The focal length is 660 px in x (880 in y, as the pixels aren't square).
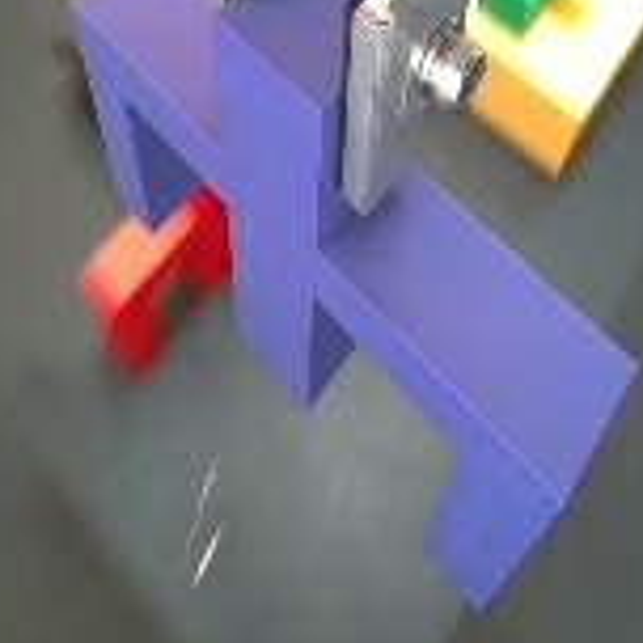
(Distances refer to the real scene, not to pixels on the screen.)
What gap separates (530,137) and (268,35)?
39.5 centimetres

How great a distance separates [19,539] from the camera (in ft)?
1.09

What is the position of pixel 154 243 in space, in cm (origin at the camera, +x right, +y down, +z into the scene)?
(-9.6, -3.4, 37.1)

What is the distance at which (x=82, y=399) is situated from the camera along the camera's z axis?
0.41m

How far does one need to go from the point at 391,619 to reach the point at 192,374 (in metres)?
0.16

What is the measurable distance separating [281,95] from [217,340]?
0.31 meters

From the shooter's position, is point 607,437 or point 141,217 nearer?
point 141,217

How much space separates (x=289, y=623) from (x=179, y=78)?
0.871 feet

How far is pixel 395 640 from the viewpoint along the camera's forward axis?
1.220 feet

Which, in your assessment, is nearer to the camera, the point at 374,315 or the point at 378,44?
the point at 378,44

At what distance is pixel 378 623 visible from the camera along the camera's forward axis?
37.4cm

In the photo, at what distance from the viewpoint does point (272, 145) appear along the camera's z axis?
139 millimetres

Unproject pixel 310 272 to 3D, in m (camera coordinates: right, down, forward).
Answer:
(-0.003, -0.009, 0.157)

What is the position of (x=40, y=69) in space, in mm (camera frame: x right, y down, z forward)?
(-224, -150, 499)

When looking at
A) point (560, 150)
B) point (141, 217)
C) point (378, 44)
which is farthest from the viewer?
point (560, 150)

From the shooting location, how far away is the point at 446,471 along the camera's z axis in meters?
0.41

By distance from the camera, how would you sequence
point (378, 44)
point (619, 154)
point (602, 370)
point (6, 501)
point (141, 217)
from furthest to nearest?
point (619, 154)
point (6, 501)
point (141, 217)
point (602, 370)
point (378, 44)

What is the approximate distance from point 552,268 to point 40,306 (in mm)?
348

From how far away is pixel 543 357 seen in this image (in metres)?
0.14

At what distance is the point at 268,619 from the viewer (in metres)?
0.37

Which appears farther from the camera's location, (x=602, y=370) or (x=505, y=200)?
(x=505, y=200)

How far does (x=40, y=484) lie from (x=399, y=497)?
207 mm

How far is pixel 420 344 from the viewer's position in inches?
5.56
